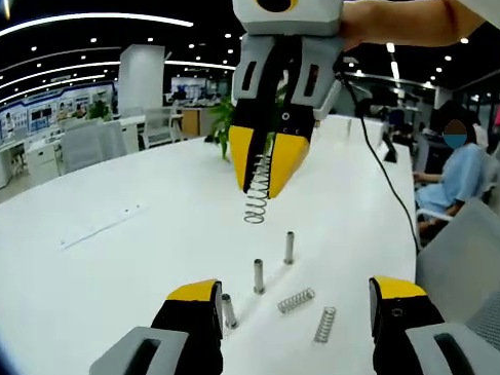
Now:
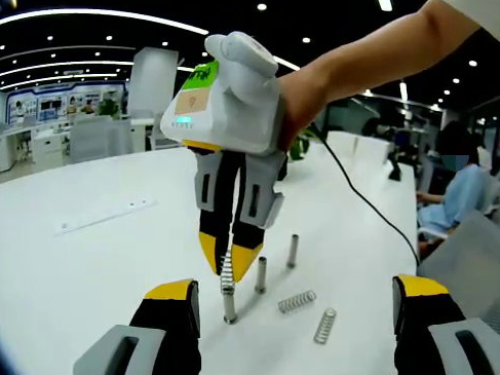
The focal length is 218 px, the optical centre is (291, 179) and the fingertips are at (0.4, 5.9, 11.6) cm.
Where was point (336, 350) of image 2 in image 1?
[335, 349]
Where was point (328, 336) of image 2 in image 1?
[329, 335]
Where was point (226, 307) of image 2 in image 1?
[226, 313]
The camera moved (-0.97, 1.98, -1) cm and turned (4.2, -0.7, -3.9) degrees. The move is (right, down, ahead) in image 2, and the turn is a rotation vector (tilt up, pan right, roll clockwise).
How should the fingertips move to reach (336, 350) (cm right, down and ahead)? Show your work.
Match in image 1: (335, 349)
Lens distortion: too large to triangulate
Depth ≈ 19.3 cm
Right of the camera ≈ 5.2 cm
Down from the camera ≈ 20.1 cm
From the fingertips = (right, down, depth) - fingertips = (5.2, 20.1, 19.3) - (0.4, 5.9, 11.6) = (4.8, 14.2, 7.7) cm
Would closing now pinch that exact spot? no
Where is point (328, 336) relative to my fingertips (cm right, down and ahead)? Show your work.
Match in image 1: (329, 335)
Lens distortion: too large to triangulate
Depth ≈ 21.4 cm
Right of the camera ≈ 4.5 cm
Down from the camera ≈ 19.4 cm
From the fingertips = (right, down, depth) - fingertips = (4.5, 19.4, 21.4) - (0.4, 5.9, 11.6) = (4.1, 13.5, 9.8) cm
Would closing now pinch that exact spot? no
